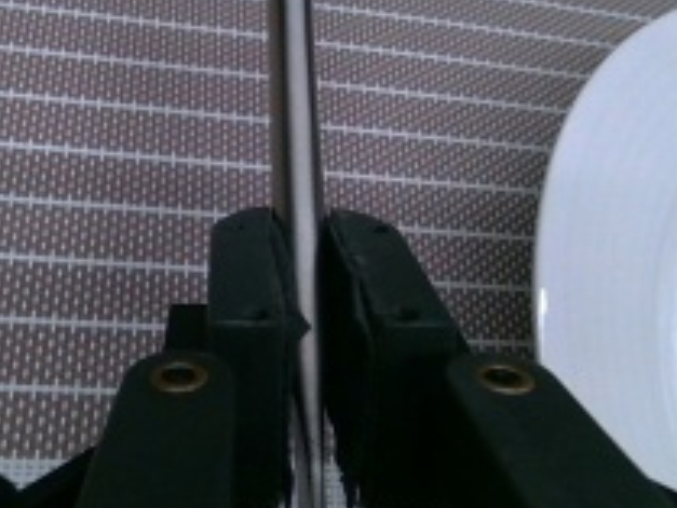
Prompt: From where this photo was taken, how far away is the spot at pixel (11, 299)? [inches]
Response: 4.9

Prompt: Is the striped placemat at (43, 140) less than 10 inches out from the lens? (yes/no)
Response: Yes

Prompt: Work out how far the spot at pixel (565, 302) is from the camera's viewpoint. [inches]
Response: 4.7

